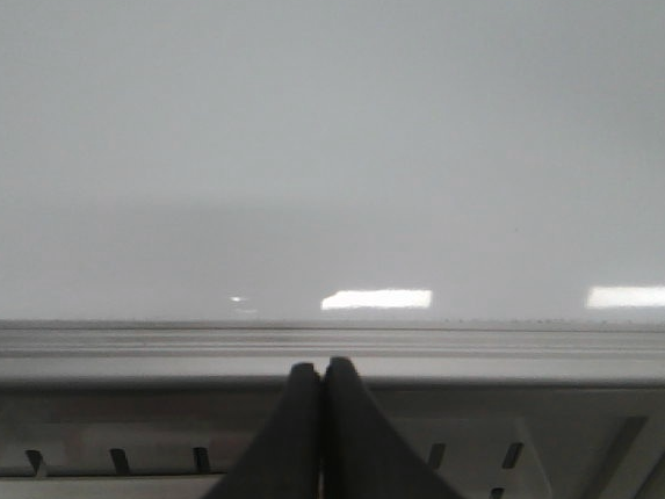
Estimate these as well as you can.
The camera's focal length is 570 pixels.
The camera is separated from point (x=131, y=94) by 189 millimeters.
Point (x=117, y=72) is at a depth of 189 millimeters.
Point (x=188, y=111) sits 191 millimeters from the camera.
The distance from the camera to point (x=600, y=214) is 201 millimeters.
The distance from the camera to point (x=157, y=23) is 191 millimeters.
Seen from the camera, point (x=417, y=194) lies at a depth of 197 millimeters.
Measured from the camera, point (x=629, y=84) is 207 millimeters away.
